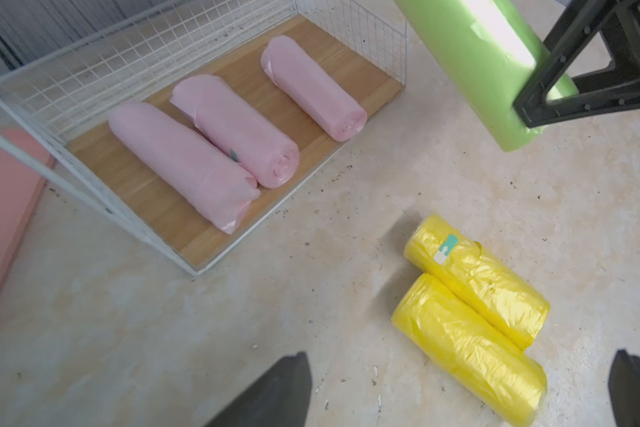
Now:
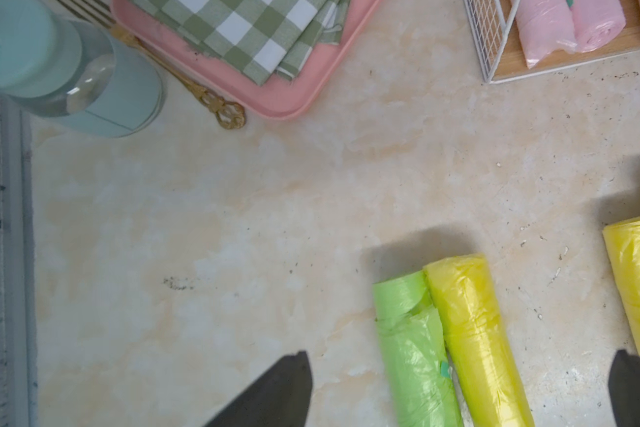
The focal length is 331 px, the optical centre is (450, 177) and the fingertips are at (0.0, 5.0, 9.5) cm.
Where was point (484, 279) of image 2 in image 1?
out of view
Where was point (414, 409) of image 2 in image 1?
out of view
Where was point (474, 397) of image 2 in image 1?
out of view
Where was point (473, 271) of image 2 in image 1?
out of view
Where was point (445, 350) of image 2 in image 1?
out of view
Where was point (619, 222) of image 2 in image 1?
[399, 304]
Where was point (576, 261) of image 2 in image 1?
[391, 371]
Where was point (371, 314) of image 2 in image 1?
out of view
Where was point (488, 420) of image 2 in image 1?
out of view
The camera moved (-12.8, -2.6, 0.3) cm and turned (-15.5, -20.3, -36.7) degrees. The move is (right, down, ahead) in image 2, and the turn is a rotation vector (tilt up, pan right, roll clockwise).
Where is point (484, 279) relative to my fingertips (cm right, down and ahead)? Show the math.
In image 1: out of view, so can't triangulate
Depth by eye ≈ 27.4 cm
Right of the camera ≈ 2.8 cm
Down from the camera ≈ 7.8 cm
From the fingertips = (right, down, depth) - fingertips = (2.8, 7.8, 27.4) - (0.0, 5.0, 9.5) = (2.8, 2.8, 17.9) cm
Between the fingers? no
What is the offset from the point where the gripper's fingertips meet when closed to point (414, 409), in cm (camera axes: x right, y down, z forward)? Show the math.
In image 1: out of view, so can't triangulate
Depth by eye ≈ 24.9 cm
Right of the camera ≈ -2.8 cm
Down from the camera ≈ 16.2 cm
From the fingertips = (right, down, depth) - fingertips = (-2.8, 16.2, 24.9) - (0.0, 5.0, 9.5) = (-2.8, 11.2, 15.4) cm
Between the fingers? no
